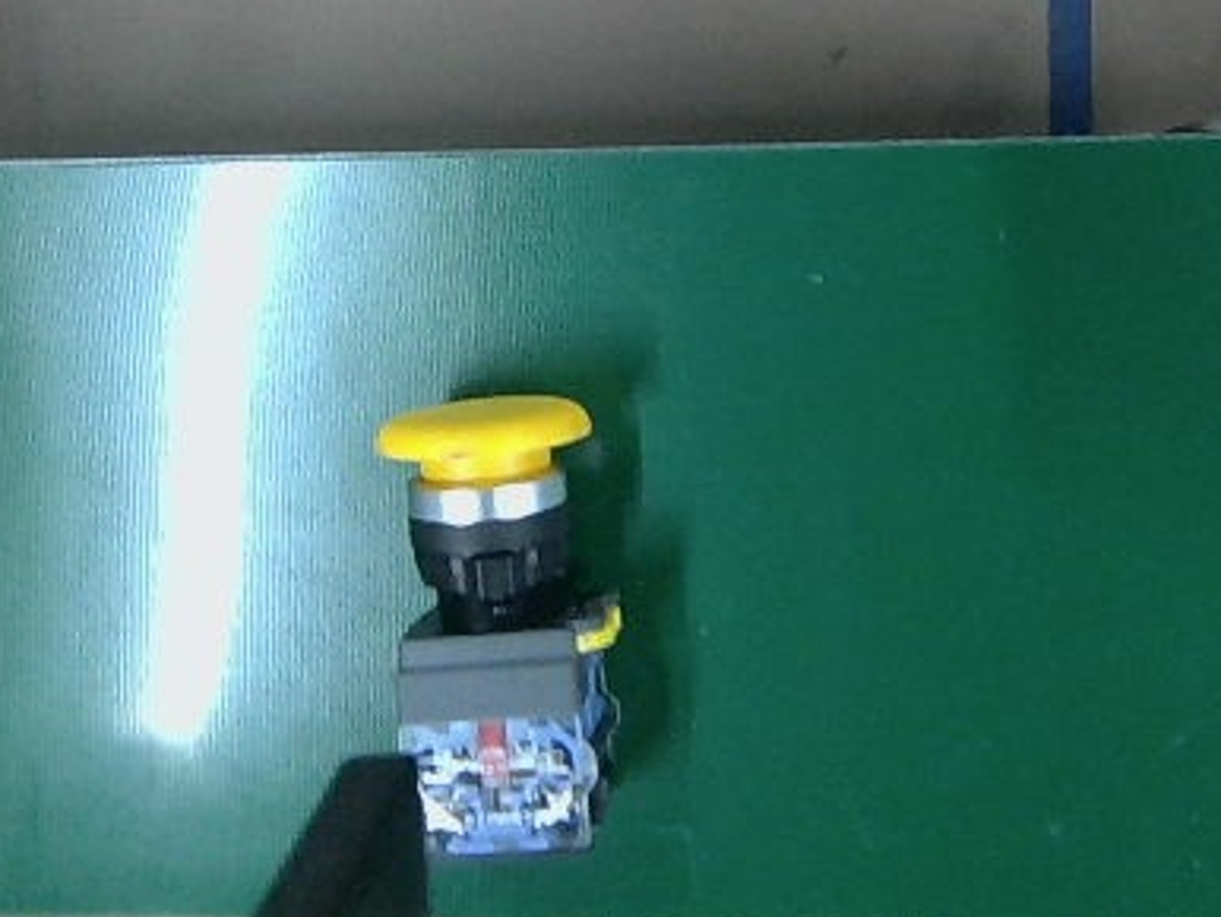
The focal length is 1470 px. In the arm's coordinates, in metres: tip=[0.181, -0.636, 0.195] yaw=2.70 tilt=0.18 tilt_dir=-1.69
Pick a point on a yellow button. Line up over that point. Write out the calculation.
Yellow button: at (498, 441)
Going straight down, the gripper lands at: (855, 588)
Gap right in the picture ≈ -0.063 m
Gap up in the picture ≈ 0.031 m
Picture right, in the arm's axes = (cos(yaw), sin(yaw)) = (cos(2.70), sin(2.70)) = (-0.904, 0.427)
Picture up, in the arm's axes = (-sin(yaw), cos(yaw)) = (-0.427, -0.904)
Move = gap right × picture right + gap up × picture up = -0.063 × (-0.904, 0.427) + 0.031 × (-0.427, -0.904) = (0.044, -0.055) m
Goal = tip + move = (0.181, -0.636) + (0.044, -0.055) = (0.225, -0.691) m
Length of the move = √(0.044² + (-0.055)²) = 0.070 m
Lined up to begin with (within 0.02 m)? 0.070 ≥ 0.02, so no
